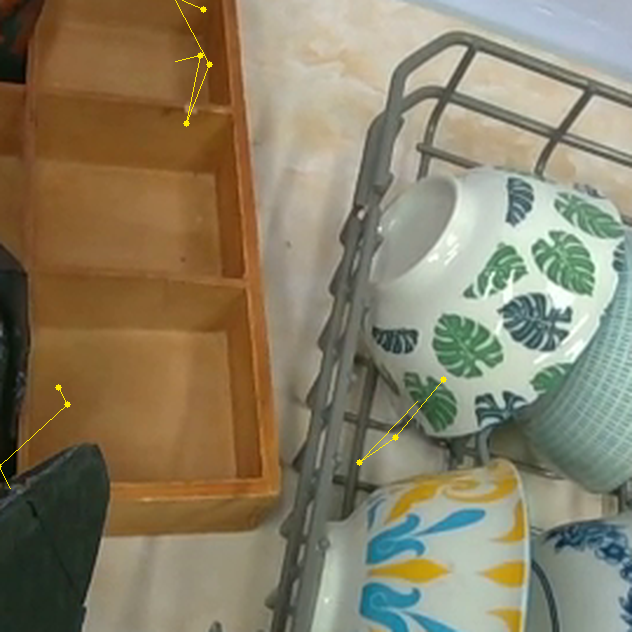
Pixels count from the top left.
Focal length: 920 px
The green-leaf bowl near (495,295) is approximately eight centimetres in width.
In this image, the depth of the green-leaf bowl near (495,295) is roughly thirty-two centimetres.
